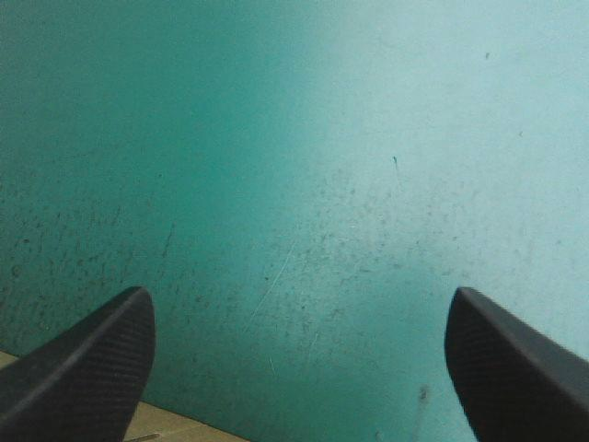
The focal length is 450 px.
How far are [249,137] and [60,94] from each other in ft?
0.554

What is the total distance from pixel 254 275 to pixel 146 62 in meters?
0.188

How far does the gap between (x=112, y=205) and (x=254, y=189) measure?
0.370 ft

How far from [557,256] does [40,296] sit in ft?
1.179

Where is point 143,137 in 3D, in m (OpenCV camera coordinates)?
(-0.115, -0.047, 0.350)

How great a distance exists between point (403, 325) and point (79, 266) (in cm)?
23.9

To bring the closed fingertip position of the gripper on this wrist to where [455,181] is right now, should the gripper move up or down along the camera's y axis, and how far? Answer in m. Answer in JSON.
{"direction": "up", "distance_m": 0.043}

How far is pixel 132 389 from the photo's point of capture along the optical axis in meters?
0.108

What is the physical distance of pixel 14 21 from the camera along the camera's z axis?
39.4cm

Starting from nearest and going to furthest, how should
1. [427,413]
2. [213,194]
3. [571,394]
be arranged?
[571,394] < [427,413] < [213,194]

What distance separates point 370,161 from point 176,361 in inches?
7.55

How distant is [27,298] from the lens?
1.153 feet

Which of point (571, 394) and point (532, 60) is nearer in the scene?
point (571, 394)

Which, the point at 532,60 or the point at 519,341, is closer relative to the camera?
the point at 519,341

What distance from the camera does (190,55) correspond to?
1.148 ft

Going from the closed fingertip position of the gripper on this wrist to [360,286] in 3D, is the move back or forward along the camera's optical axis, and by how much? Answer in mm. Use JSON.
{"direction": "forward", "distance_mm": 172}

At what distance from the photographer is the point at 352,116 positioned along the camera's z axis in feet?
1.025

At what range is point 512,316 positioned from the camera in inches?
3.93

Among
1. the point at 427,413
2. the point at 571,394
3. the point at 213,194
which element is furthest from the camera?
the point at 213,194

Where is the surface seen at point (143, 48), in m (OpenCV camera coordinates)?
(-0.118, -0.119, 0.361)

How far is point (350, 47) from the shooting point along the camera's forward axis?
1.051 feet

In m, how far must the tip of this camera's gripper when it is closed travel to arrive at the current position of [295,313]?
0.185

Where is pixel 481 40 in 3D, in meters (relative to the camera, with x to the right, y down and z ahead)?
(0.123, -0.104, 0.300)

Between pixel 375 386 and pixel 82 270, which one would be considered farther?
pixel 82 270

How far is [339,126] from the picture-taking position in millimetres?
314

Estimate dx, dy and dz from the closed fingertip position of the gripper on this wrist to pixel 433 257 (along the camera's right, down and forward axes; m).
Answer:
(0.087, 0.004, 0.164)

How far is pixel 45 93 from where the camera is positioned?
37.6 cm
